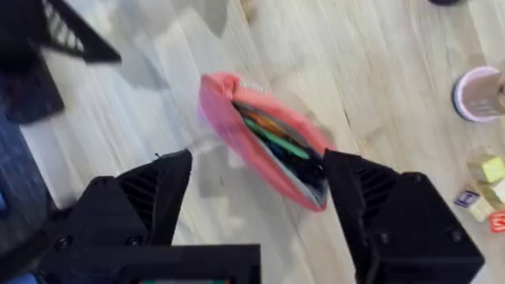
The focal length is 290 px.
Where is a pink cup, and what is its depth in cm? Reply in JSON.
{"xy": [477, 93], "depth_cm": 40.0}
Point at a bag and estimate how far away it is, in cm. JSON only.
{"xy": [236, 129], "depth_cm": 35.3}
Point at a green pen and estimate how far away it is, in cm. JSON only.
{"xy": [278, 141], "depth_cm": 38.2}
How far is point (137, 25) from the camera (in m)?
0.410
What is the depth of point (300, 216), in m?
0.441
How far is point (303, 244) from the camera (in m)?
0.445
